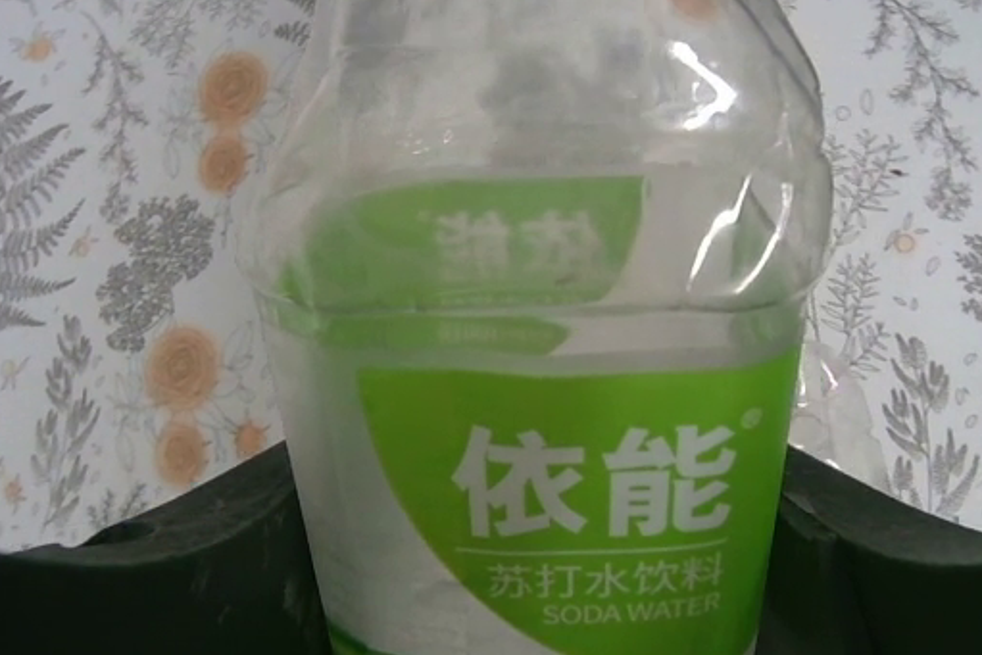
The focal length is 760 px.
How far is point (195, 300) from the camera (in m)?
0.38
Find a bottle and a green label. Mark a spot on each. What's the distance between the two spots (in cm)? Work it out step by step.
Bottle: at (481, 504), depth ≈ 7.1 cm
Green label: at (602, 508), depth ≈ 7.0 cm
Offset across the image ≈ 1.1 cm
Depth offset = 7.1 − 7.0 = 0.1 cm
Straight-line distance = √(offset across the image² + depth offset²) = √(1.1² + 0.1²) = 1.1 cm
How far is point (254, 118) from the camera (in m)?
0.39
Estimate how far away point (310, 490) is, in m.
0.08
